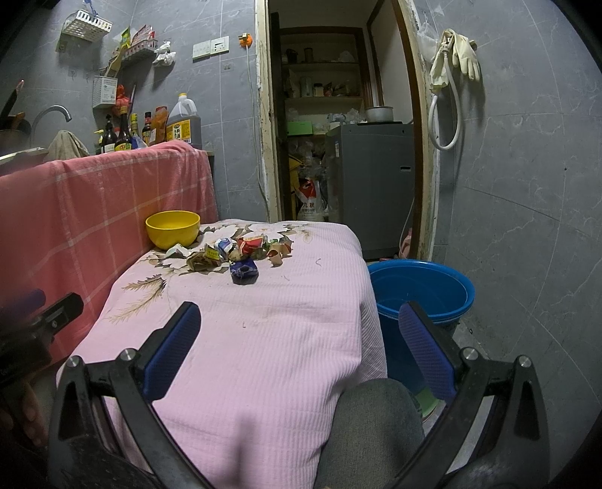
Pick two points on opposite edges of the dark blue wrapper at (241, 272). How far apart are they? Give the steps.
True span: about 4.3 cm
Edge pixels: (231, 275), (257, 268)
Apparent span = sqrt((257 - 231)^2 + (275 - 268)^2) = 27 px
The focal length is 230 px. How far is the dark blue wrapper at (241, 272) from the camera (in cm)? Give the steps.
Depth = focal length * true span / apparent span = 230 * 4.3 / 27 = 36.6 cm
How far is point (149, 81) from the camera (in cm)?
74.3
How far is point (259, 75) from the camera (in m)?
0.768
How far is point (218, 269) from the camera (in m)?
0.391
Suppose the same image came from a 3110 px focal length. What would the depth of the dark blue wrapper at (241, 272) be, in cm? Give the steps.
Depth = focal length * true span / apparent span = 3110 * 4.3 / 27 = 495.3 cm
